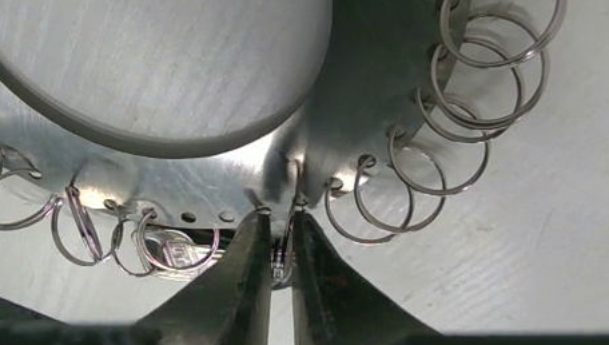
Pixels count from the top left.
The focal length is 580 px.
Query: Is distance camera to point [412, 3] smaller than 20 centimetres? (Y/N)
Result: Y
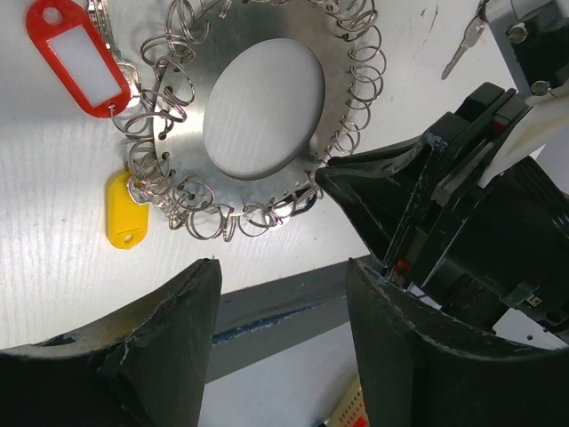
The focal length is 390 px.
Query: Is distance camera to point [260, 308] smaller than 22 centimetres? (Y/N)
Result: N
